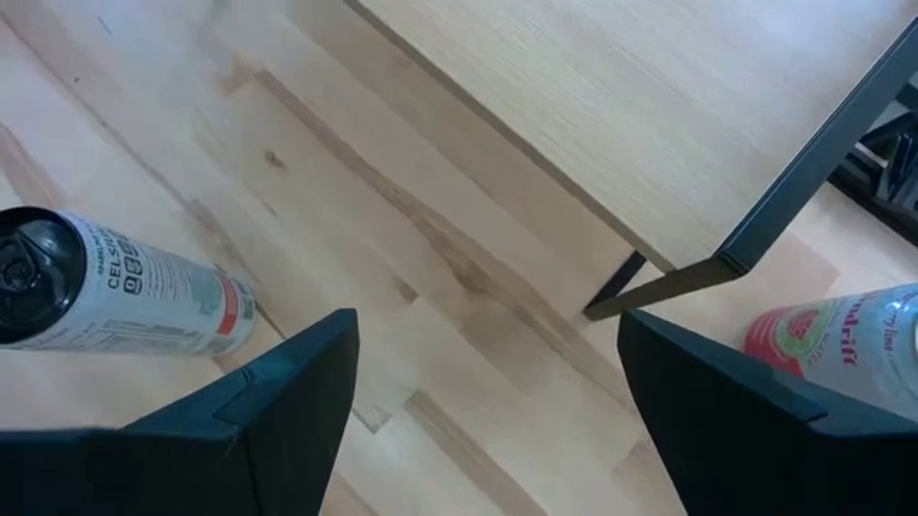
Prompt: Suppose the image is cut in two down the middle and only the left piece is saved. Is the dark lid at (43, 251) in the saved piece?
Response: Yes.

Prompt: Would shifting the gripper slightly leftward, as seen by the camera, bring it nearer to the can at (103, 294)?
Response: Yes.

